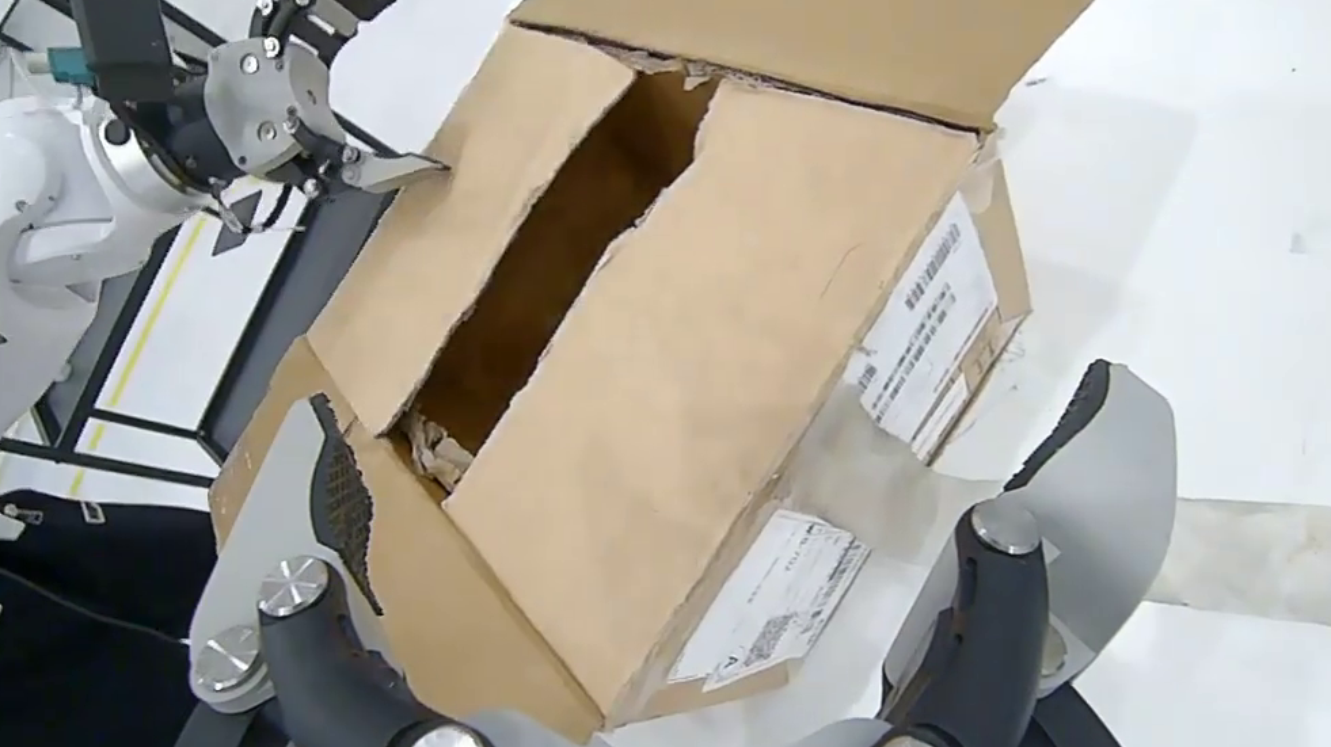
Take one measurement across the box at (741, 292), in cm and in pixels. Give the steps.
Real size ≈ 33.1 cm
Edge pixels: (455, 106), (950, 429)
Size in pixels = √((950 − 455)² + (429 − 106)²) = 591 px
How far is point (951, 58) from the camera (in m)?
0.227
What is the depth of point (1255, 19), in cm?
32.2
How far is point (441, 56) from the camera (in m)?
2.254
